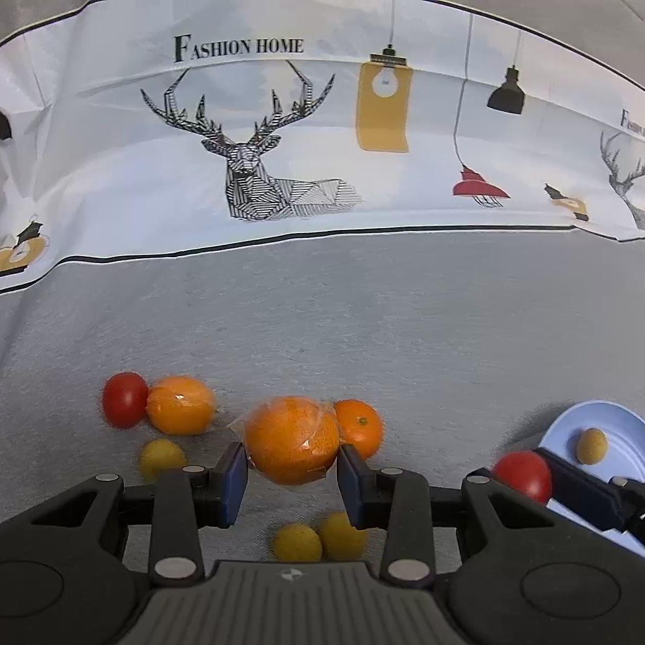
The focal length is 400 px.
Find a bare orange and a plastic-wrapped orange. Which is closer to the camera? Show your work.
Bare orange: pixel (182, 405), depth: about 21.6 cm
Plastic-wrapped orange: pixel (292, 439), depth: about 14.0 cm
Depths: 14.0 < 21.6
Closer to the camera: plastic-wrapped orange
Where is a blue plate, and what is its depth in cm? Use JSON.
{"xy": [629, 434], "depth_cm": 24.4}
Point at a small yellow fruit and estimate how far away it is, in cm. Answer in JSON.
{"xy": [294, 542], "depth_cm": 19.4}
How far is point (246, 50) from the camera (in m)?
0.300
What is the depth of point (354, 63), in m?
0.327
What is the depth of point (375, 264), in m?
0.317
